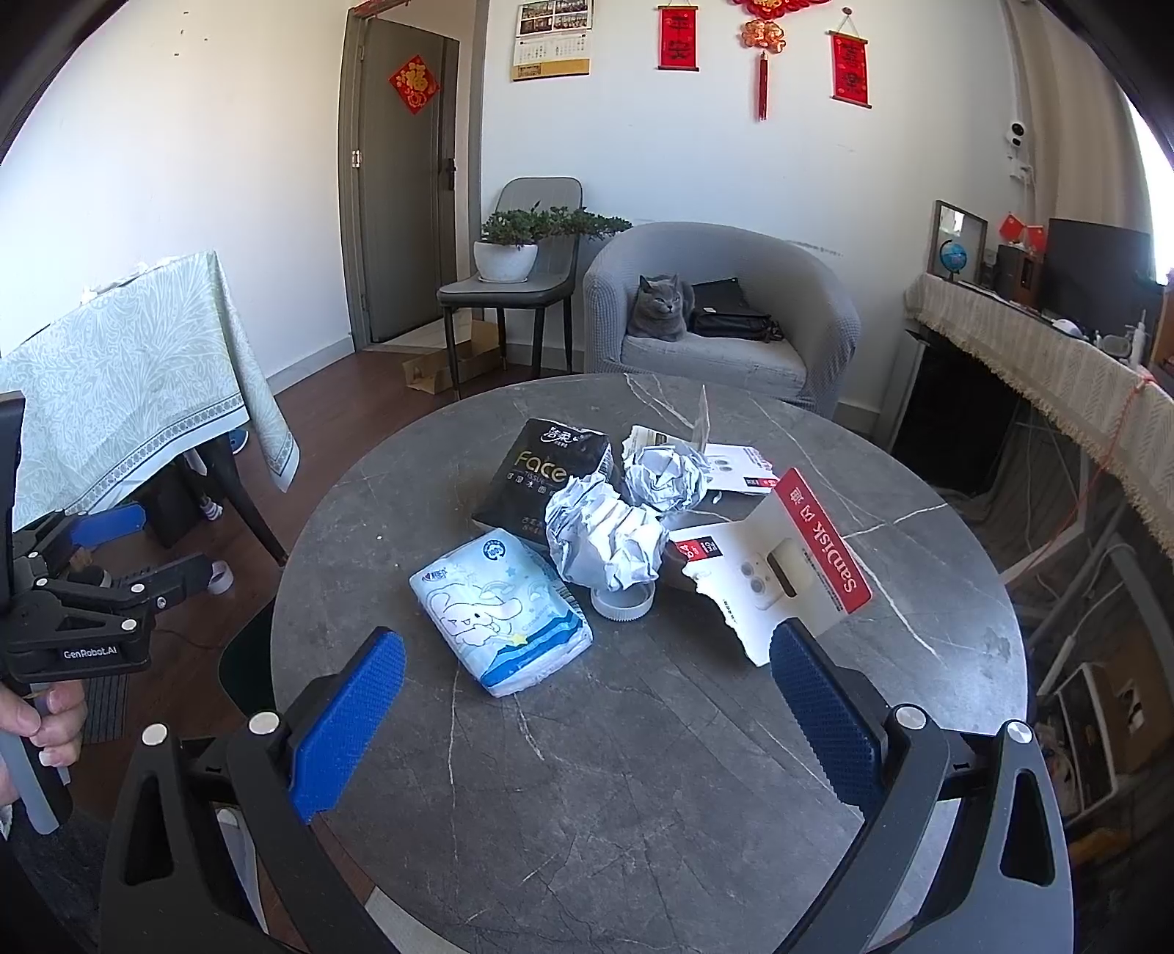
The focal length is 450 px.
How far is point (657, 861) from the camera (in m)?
0.115
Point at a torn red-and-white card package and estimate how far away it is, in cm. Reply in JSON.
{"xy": [785, 573], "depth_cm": 21.3}
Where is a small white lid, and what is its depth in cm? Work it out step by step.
Position in the image: (622, 602)
Opposite edges: (593, 607), (653, 600)
Size in pixels = √((653 − 593)² + (607 − 600)²) = 60 px
Actual size ≈ 2.8 cm
Distance = focal length × actual size ÷ size in pixels = 450 × 2.8 ÷ 60 = 21.0 cm
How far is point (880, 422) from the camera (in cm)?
142.2
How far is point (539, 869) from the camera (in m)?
0.112
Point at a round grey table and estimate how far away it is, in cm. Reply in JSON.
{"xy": [660, 770], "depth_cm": 14.6}
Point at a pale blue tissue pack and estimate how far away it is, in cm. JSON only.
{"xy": [501, 613], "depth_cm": 19.1}
